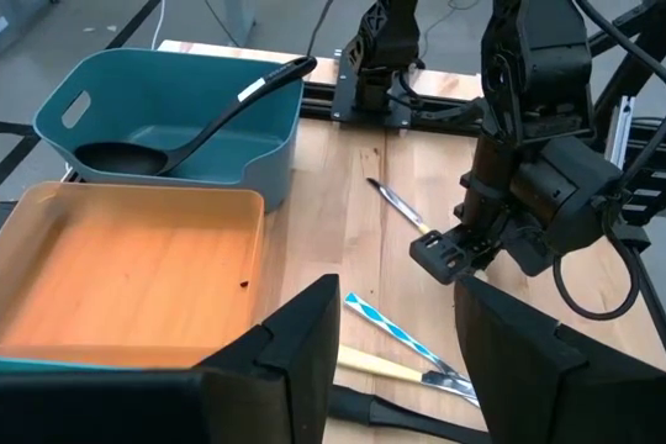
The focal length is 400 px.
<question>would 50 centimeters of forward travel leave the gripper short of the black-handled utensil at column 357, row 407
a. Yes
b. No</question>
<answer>b</answer>
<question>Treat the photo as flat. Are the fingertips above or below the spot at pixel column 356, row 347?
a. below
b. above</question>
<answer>b</answer>
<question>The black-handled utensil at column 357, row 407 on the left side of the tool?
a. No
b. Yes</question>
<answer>b</answer>
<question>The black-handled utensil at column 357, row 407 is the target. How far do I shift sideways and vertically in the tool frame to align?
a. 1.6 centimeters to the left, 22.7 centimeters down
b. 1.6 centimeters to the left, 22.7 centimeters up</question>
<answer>a</answer>
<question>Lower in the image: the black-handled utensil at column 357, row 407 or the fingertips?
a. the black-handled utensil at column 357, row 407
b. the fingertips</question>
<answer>a</answer>
